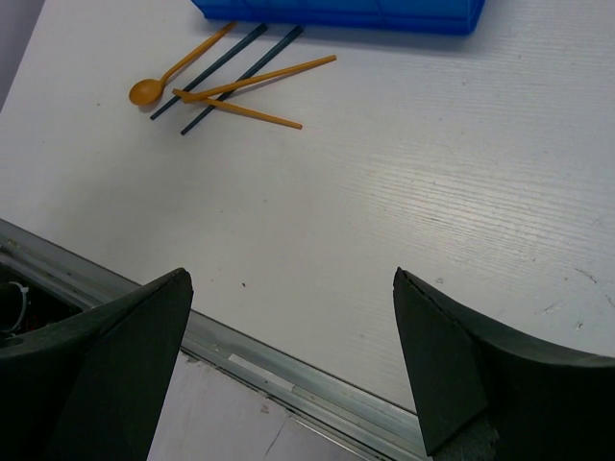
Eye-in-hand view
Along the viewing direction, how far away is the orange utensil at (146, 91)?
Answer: It's roughly 49.1 centimetres from the lens.
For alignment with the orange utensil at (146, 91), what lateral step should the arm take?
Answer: Looks like 20.9 centimetres to the left.
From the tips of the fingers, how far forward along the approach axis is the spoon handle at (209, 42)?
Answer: Looks like 40.2 centimetres.
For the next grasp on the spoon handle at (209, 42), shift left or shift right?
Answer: Left.
